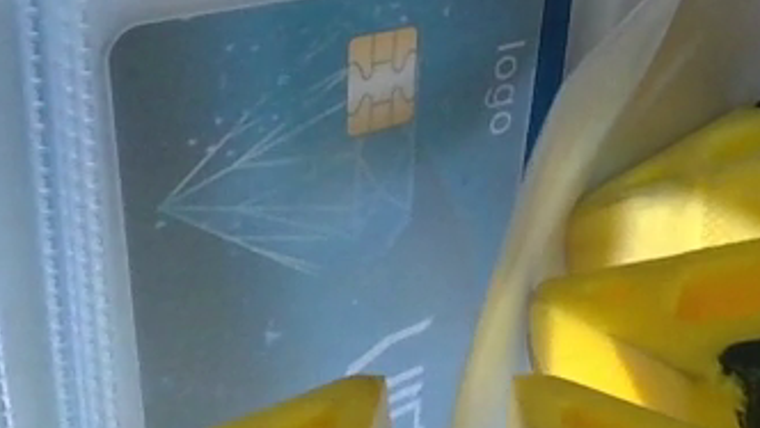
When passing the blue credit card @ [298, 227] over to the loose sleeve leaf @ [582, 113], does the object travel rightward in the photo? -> Yes
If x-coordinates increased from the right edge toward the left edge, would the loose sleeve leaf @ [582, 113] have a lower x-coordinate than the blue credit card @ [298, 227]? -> Yes
